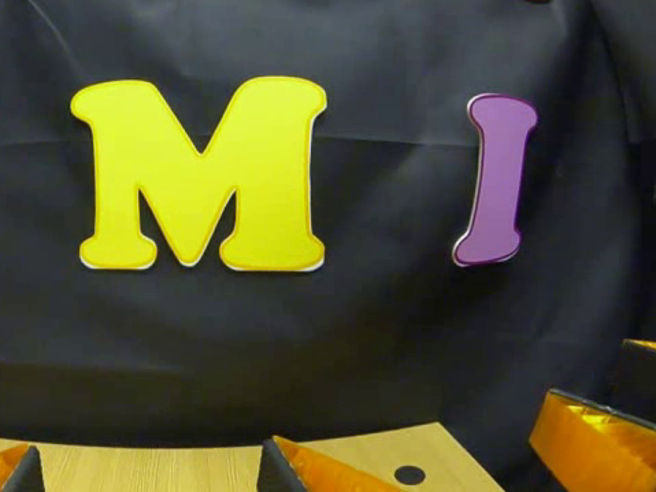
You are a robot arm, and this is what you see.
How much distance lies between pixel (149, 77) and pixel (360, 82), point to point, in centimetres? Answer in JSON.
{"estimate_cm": 19.0}

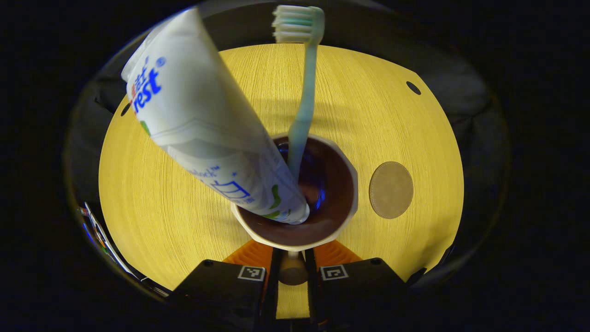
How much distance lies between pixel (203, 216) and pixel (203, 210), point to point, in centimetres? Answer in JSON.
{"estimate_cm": 1.1}

